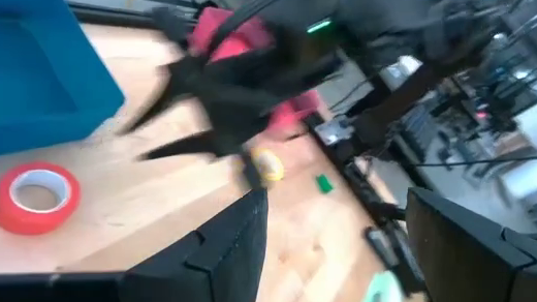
Operator: How far off is the red tape at (22,219) from the fingertips in each gripper direction?
Robot: 24.2 centimeters to the left, 10.0 centimeters down, 13.6 centimeters forward
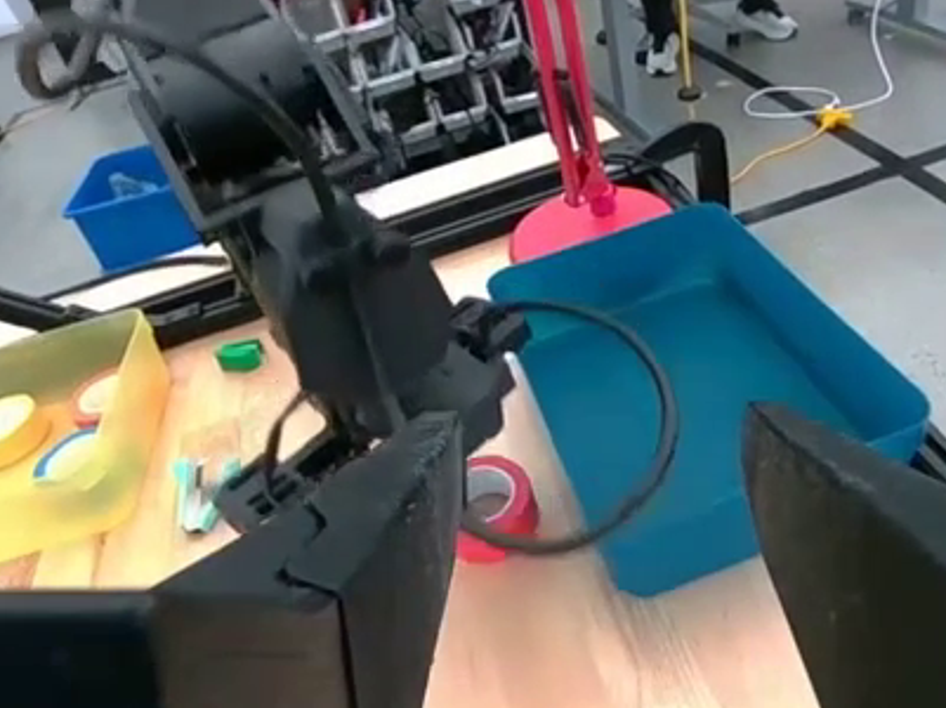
Operator: How far off is the red roll at (501,487) from the fingertips in each gripper direction?
Robot: 2.7 centimeters to the left, 21.9 centimeters down, 30.7 centimeters forward
